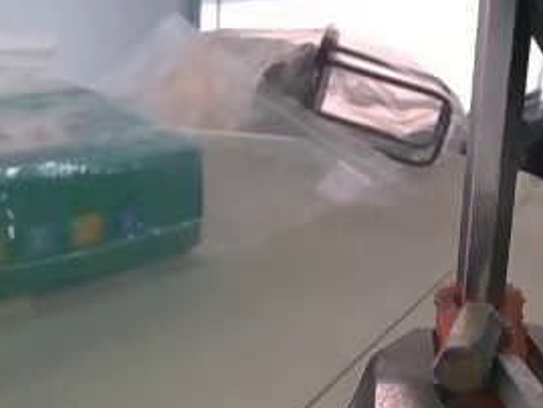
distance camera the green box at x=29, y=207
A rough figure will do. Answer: About 43 cm
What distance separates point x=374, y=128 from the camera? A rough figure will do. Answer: About 71 cm
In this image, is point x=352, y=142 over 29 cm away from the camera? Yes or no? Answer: Yes
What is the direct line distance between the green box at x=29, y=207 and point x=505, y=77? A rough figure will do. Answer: About 38 cm
